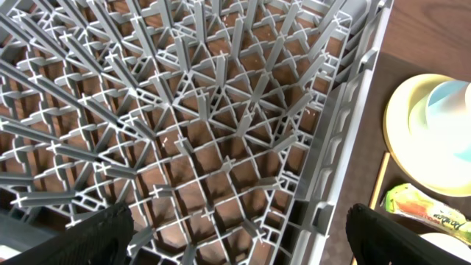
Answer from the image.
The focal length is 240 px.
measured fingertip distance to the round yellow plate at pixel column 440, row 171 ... 39.7cm
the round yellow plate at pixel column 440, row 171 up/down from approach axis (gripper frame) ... down 13.5cm
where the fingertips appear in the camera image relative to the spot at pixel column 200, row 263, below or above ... above
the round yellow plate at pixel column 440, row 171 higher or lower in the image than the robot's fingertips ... higher
